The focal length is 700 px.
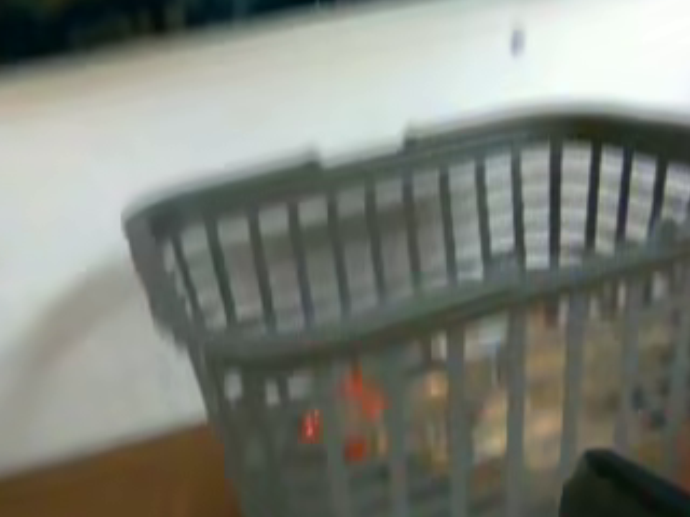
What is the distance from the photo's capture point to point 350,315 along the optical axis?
13.66 inches

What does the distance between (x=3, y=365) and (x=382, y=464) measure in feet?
1.428

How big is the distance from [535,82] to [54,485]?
64.3 centimetres

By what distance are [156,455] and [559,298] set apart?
0.459 meters

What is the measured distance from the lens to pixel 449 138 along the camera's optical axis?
0.643 m

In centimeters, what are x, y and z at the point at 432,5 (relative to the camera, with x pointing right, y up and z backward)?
(8.3, 24.9, -70.7)

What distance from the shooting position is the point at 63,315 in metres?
0.650

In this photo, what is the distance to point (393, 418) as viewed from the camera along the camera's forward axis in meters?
0.374

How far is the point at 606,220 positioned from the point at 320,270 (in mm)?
257

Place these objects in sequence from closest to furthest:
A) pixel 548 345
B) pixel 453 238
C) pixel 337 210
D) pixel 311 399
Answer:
pixel 311 399, pixel 548 345, pixel 337 210, pixel 453 238

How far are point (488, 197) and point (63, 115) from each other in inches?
15.54

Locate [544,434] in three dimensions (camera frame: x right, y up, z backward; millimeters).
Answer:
(112, -101, -426)

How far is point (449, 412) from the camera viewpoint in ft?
1.274

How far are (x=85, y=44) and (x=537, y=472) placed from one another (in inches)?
19.86

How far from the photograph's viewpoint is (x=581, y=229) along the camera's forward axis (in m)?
0.685

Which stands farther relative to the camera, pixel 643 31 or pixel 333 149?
pixel 643 31

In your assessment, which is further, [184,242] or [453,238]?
[453,238]

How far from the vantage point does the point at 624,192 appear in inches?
24.94

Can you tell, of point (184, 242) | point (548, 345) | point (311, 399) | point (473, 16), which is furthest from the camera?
point (473, 16)

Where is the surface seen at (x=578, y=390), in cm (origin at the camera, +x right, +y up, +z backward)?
(12.9, -7.5, -42.3)

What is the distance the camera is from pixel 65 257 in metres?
0.636

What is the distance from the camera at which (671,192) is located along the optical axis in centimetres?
60.5

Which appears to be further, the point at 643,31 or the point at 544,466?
the point at 643,31
